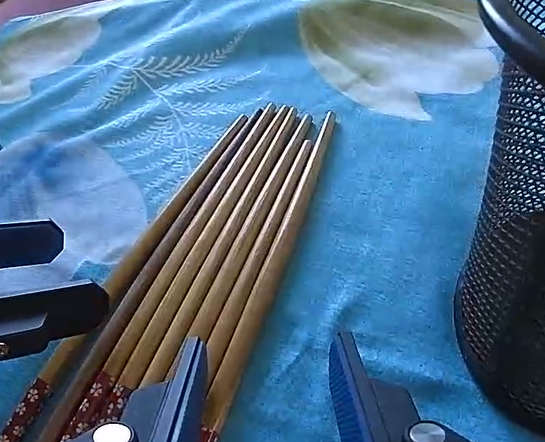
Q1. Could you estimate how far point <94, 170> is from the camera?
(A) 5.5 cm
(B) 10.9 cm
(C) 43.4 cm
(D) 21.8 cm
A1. (D)

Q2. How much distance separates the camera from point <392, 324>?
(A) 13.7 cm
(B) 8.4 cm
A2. (A)

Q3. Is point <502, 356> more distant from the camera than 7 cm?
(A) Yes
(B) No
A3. (A)

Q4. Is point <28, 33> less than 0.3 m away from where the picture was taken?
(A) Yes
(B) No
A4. (B)

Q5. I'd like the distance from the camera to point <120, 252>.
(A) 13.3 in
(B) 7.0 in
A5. (B)

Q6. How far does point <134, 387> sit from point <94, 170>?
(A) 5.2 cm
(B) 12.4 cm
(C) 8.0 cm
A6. (B)

